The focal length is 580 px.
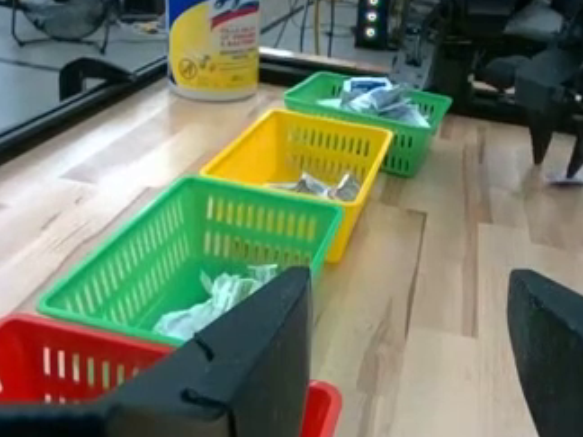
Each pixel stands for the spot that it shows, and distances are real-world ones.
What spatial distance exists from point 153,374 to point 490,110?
747mm

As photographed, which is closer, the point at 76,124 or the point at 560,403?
the point at 560,403

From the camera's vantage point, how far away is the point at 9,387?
0.961 feet

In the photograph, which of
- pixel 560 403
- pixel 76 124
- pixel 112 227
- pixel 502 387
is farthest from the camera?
pixel 76 124

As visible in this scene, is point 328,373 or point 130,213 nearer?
point 328,373

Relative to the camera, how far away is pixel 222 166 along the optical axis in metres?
0.446

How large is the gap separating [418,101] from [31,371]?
18.46 inches

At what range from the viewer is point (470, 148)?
0.654 meters

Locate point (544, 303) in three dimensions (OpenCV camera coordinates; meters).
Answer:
(0.039, 0.013, 0.087)

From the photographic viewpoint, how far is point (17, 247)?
444mm

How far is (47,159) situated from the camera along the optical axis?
0.568 m

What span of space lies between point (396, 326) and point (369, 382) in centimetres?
5.5

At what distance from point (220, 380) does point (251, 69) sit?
720mm

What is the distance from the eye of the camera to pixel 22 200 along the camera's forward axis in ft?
1.639

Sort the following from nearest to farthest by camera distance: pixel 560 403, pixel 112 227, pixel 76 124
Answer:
1. pixel 560 403
2. pixel 112 227
3. pixel 76 124

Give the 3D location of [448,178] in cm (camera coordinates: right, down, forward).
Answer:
(16.3, -4.1, 58.5)

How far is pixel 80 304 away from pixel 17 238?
0.165 meters

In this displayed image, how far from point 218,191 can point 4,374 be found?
169mm

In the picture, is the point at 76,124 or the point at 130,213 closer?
the point at 130,213

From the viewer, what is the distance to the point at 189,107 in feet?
2.324

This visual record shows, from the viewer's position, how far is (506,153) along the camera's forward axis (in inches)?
25.60

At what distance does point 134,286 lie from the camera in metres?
0.363

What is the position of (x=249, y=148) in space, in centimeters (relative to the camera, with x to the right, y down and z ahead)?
(-3.3, -5.8, 48.6)
